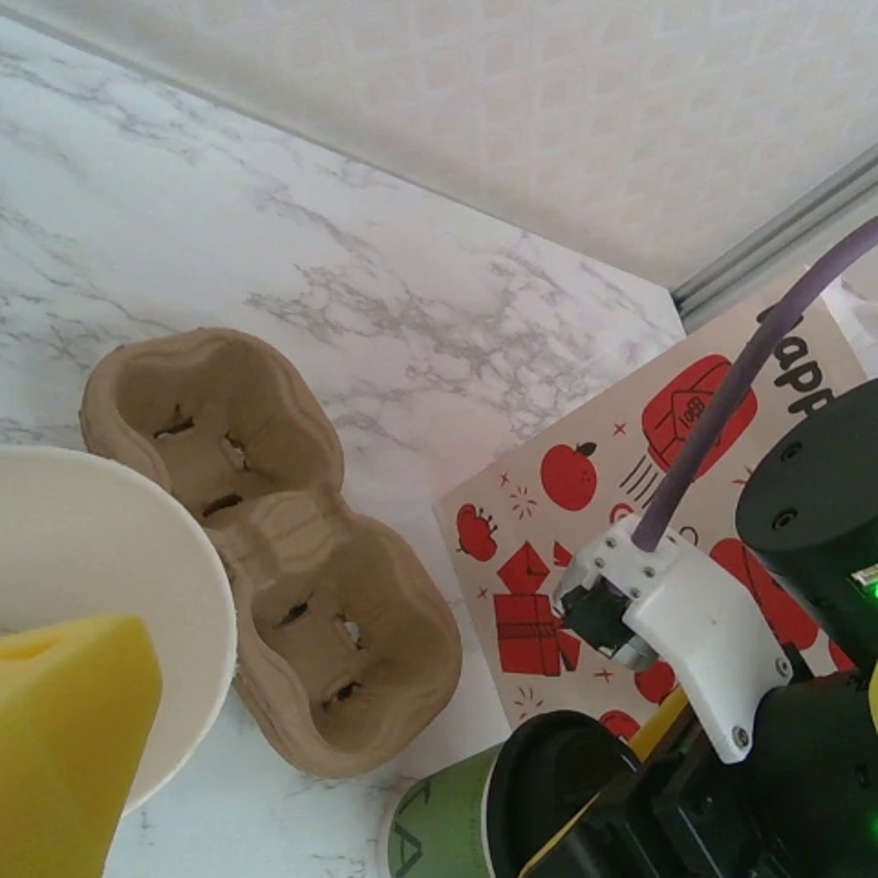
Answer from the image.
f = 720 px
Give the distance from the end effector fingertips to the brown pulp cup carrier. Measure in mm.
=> about 243 millimetres
